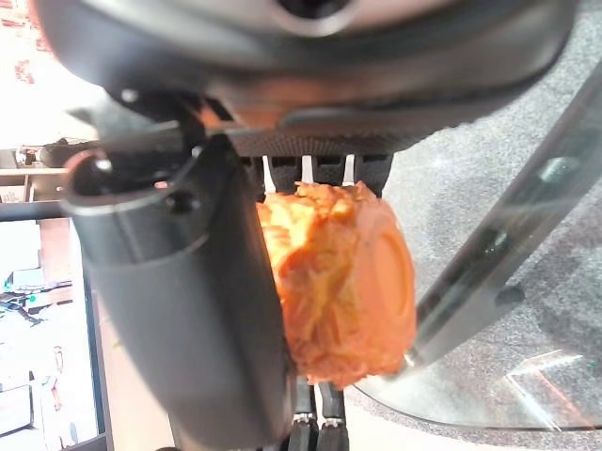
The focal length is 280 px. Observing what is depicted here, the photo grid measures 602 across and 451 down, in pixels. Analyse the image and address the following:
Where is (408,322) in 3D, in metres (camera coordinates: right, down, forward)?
(0.040, 0.032, 0.104)

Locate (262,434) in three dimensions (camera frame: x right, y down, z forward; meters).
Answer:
(-0.009, 0.050, 0.070)

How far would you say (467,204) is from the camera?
0.264 metres

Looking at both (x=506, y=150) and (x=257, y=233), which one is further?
(x=506, y=150)

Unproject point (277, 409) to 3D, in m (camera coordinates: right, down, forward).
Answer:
(-0.006, 0.045, 0.072)

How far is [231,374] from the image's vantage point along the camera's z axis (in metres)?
0.059

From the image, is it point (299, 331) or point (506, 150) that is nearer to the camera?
point (299, 331)

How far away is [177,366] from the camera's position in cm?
5.6

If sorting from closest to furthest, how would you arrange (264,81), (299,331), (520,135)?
(264,81)
(299,331)
(520,135)

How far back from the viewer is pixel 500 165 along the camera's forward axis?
0.776 ft

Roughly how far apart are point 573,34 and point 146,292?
0.947ft

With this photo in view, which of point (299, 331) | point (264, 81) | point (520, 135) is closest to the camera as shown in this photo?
point (264, 81)

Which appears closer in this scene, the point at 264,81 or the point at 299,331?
the point at 264,81

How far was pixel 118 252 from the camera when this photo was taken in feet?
0.149

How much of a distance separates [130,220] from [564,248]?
0.282 m

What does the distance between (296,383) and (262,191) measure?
8.2 cm

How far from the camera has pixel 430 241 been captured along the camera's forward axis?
30.1 centimetres

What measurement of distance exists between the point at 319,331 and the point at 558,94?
24.4 centimetres

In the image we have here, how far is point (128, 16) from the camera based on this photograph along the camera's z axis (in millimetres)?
37

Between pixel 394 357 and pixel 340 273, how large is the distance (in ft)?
0.121

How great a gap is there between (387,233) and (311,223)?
0.028 metres

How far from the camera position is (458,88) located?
0.154 ft

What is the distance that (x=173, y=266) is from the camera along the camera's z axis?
0.047 metres
